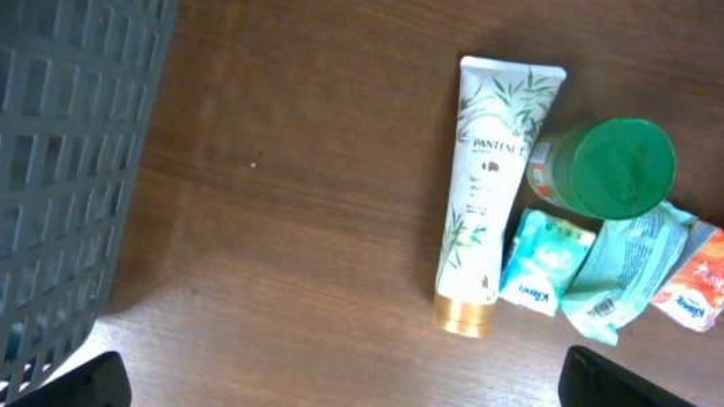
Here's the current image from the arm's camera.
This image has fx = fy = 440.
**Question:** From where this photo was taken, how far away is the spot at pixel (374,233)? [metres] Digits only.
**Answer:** 0.374

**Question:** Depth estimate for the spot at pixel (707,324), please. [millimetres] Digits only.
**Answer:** 317

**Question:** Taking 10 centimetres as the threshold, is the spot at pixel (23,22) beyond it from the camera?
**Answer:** yes

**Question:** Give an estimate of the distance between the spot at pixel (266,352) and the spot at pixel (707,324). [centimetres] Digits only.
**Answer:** 34.6

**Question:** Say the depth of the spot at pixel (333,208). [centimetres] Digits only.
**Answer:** 37.2

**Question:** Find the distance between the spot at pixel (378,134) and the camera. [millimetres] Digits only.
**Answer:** 364

